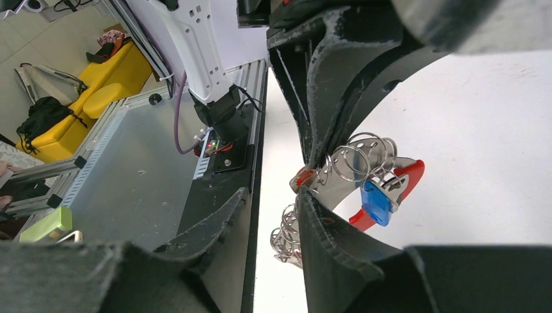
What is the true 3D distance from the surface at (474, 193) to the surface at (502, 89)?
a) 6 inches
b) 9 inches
b)
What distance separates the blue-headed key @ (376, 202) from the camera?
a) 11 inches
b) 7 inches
b)
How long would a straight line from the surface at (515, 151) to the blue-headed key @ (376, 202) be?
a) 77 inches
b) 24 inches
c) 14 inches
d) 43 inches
c)
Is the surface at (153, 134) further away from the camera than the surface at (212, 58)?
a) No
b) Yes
b)
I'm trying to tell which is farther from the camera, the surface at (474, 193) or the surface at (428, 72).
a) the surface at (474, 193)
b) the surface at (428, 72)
b)
